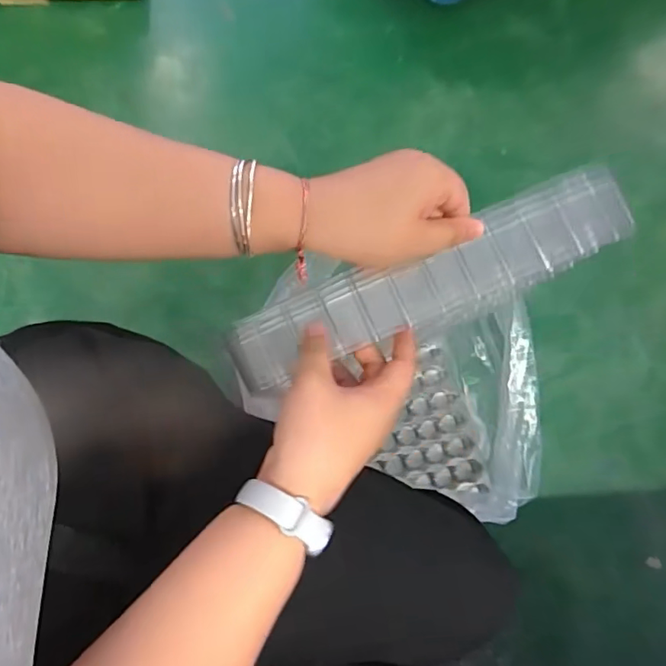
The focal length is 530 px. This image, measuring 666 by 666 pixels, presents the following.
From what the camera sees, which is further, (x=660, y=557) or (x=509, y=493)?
(x=660, y=557)

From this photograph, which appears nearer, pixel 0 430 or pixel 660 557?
pixel 0 430

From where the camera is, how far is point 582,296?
3.599ft

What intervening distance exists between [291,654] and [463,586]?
16.5 centimetres

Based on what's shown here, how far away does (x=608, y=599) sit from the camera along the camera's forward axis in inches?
40.16

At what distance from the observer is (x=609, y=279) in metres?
1.099

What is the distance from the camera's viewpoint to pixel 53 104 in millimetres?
290

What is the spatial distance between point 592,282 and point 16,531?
1.107 m

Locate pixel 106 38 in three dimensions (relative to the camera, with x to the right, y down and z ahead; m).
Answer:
(-0.514, -0.658, 1.160)

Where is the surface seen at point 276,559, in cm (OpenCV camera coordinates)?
(-3.1, 12.0, 27.5)

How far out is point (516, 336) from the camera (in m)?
0.740

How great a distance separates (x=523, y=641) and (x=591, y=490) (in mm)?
384

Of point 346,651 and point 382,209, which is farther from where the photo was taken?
point 346,651

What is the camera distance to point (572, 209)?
0.389 meters

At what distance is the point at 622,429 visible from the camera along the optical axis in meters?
1.092

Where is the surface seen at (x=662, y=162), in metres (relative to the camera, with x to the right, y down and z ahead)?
(0.640, -0.333, 1.162)

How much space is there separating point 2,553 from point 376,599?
0.369 meters

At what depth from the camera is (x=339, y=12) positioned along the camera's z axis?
1.218 metres

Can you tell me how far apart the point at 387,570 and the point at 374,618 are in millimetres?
42

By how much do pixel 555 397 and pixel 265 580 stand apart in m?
0.930

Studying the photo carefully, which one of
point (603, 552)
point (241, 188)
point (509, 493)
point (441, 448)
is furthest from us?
point (603, 552)

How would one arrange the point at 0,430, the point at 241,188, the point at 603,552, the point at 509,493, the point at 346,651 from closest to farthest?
the point at 0,430, the point at 241,188, the point at 346,651, the point at 509,493, the point at 603,552

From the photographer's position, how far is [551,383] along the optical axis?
3.562ft
